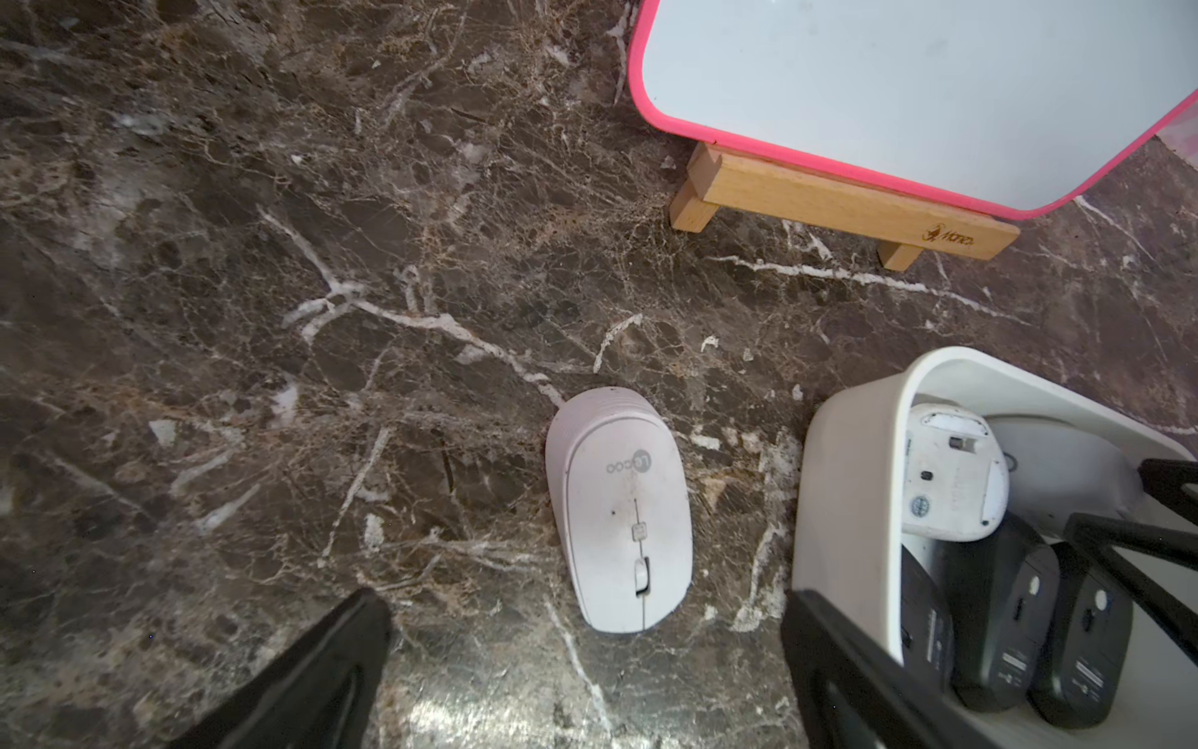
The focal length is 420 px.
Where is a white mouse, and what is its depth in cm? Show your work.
Pixel: (613, 461)
Endpoints: (557, 522), (687, 496)
Apparent span = sqrt((687 - 557)^2 + (522 - 496)^2) = 133 px
Real span: about 5.7 cm
Depth = focal length * real span / apparent span = 420 * 5.7 / 133 = 18.0 cm
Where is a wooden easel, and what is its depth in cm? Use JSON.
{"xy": [734, 180], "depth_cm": 18.2}
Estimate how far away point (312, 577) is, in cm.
16.0
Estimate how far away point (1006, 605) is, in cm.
21.2
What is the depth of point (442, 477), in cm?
17.9
